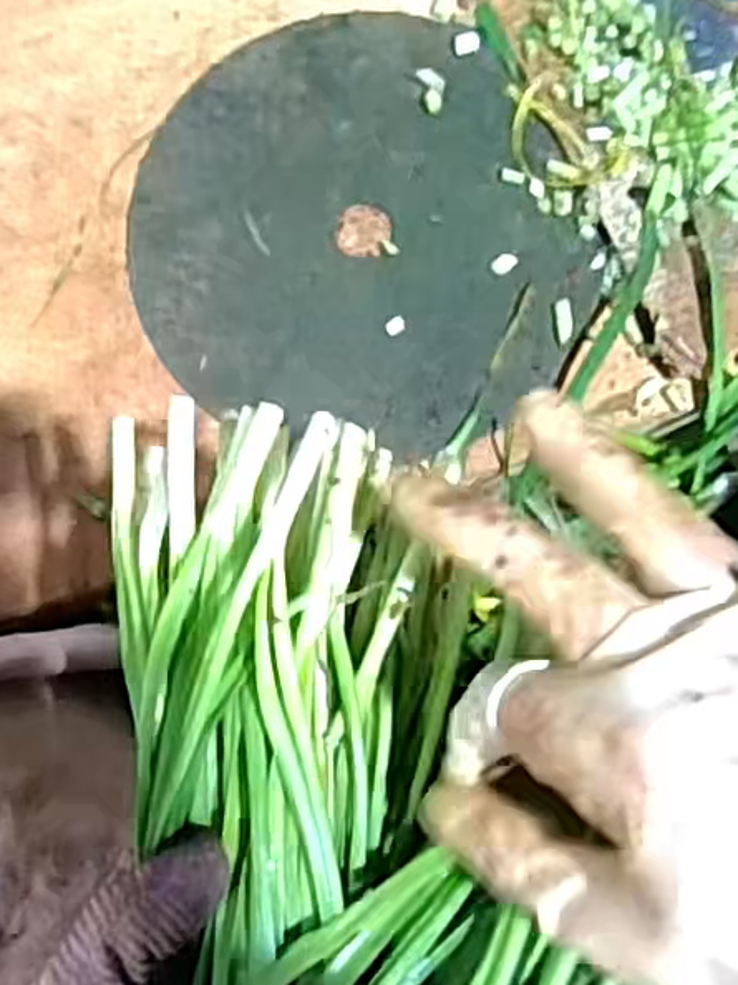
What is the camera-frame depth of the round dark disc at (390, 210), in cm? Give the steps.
Opposite edges: (125, 247), (598, 247)
Real span across the view ~ 21.5 cm
Span in pixels = 598 - 125 = 473 px
Focal length ~ 1000 px
Depth = focal length * real span / span in pixels = 1000 * 21.5 / 473 = 45.5 cm
